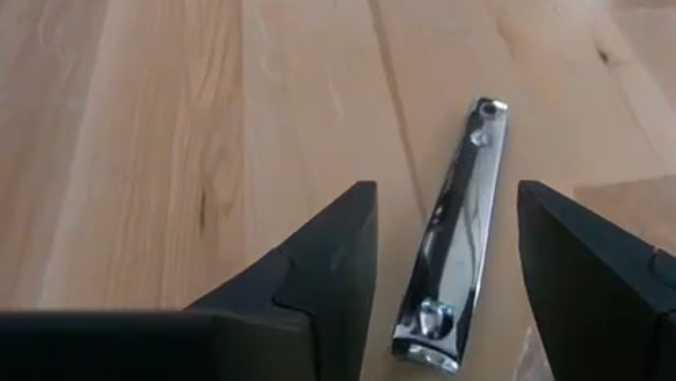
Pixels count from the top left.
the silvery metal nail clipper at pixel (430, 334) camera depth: 4 inches.
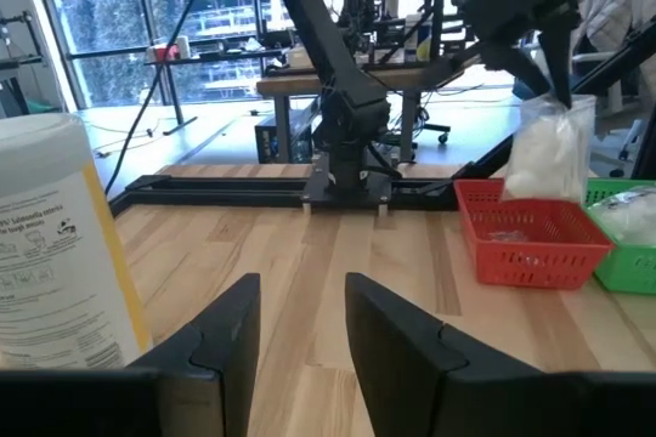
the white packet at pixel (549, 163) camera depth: 13 inches.
